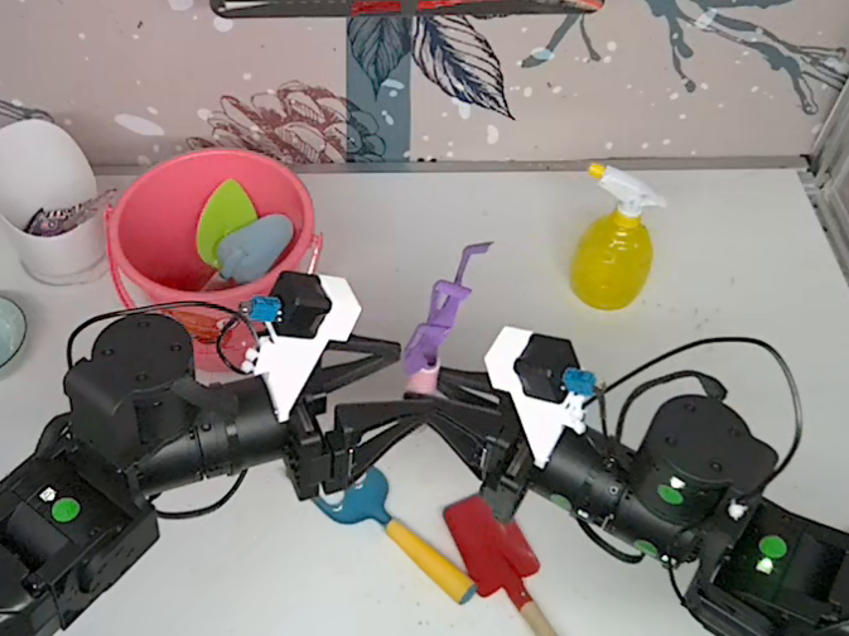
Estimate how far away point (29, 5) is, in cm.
109.6
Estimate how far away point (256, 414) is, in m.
0.578
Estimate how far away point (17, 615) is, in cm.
48.3
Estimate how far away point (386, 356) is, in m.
0.654
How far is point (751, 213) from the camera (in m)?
1.208
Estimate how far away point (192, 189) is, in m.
1.025
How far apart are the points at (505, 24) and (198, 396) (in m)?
0.765
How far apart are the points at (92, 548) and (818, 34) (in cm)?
108.1
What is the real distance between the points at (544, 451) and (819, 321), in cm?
64.5
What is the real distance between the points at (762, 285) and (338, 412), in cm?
75.2
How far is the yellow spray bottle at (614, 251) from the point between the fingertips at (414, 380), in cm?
46.8
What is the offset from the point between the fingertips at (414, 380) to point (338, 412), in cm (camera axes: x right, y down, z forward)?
-5.2, 1.0, -6.6
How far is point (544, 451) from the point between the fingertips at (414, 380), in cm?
9.9
